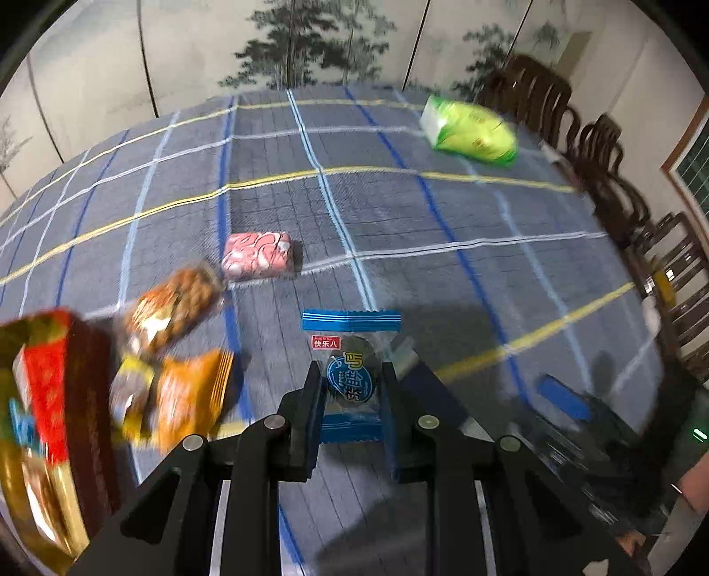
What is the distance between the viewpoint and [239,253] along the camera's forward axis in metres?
0.182

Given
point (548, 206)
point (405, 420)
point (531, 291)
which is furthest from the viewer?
point (548, 206)

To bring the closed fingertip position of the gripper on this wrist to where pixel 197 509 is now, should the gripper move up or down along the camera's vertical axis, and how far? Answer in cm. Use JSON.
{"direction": "down", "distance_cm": 1.6}

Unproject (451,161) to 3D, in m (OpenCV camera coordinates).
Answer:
(0.135, -0.192, 0.320)

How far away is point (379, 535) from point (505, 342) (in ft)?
0.597

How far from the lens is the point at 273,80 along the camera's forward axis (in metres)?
0.682

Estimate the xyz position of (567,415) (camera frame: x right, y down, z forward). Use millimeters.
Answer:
(205, 109, 182)

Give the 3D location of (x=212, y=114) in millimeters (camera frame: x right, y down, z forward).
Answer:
(-225, -300, 317)

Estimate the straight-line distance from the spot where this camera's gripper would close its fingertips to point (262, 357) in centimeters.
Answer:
7.6

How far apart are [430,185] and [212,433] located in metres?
0.315

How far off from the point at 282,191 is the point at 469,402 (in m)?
0.250

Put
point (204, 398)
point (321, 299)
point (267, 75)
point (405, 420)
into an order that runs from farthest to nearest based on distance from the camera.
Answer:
point (267, 75), point (321, 299), point (204, 398), point (405, 420)

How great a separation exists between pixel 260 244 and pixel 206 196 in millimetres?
116

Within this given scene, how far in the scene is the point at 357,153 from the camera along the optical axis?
0.959ft

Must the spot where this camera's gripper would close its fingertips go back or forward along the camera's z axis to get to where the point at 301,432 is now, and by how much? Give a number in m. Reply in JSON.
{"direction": "back", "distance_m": 0.057}

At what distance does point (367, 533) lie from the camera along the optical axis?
131 mm

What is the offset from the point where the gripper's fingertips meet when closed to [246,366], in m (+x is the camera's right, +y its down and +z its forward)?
(-0.072, 0.009, 0.041)

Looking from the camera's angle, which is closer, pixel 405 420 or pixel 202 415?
pixel 405 420

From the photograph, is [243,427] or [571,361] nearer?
[243,427]

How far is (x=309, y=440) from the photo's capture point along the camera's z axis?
2.88 inches

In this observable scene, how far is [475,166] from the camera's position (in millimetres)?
326

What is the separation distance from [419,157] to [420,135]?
6.9 cm

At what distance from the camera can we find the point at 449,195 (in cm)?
28.1

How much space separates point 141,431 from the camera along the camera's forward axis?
0.440 ft

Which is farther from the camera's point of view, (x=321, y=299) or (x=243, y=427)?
(x=321, y=299)

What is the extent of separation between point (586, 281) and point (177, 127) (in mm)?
637

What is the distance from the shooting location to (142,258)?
193 millimetres
